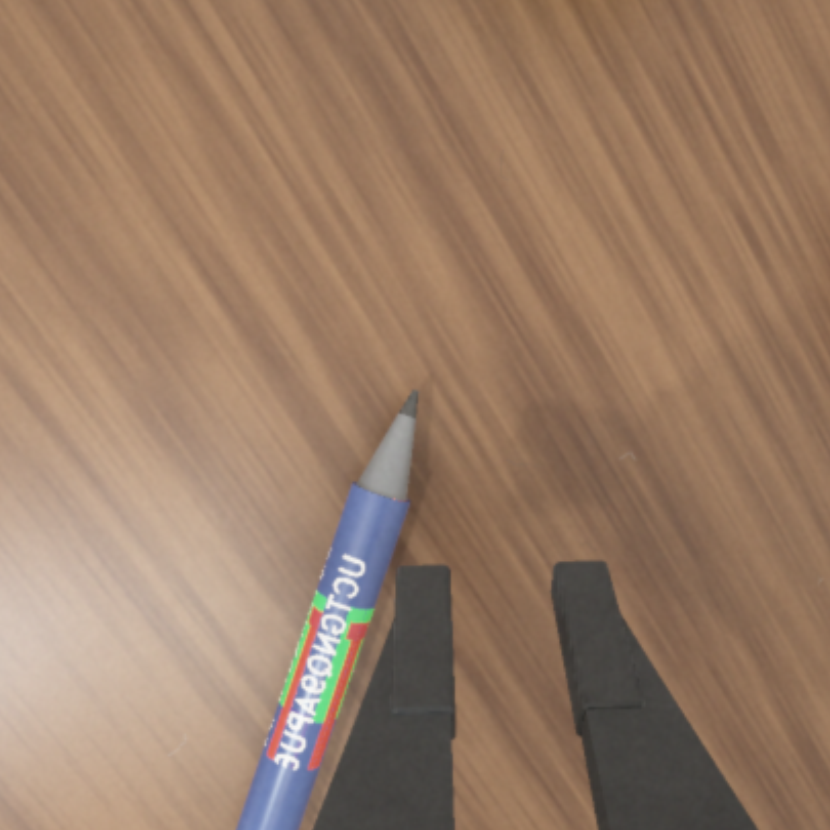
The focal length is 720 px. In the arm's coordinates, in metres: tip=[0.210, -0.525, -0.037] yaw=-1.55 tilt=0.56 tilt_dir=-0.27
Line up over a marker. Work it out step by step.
Marker: pixel (314, 689)
Going straight down, the gripper lands at: (444, 519)
Gap right in the image ~ -0.033 m
Gap up in the image ~ -0.033 m
Image right, in the arm's axes = (cos(yaw), sin(yaw)) = (cos(-1.55), sin(-1.55)) = (0.021, -1.000)
Image up, in the arm's axes = (-sin(yaw), cos(yaw)) = (1.000, 0.021)
Move = gap right * image right + gap up * image up = -0.033 * (0.021, -1.000) + (-0.033) * (1.000, 0.021) = (-0.034, 0.032) m
New position = tip + move = (0.210, -0.525) + (-0.034, 0.032) = (0.176, -0.493) m
Length of the move = sqrt((-0.034)**2 + 0.032**2) = 0.047 m
Lined up before the move (within 0.02 m)? 0.047 >= 0.02, so no
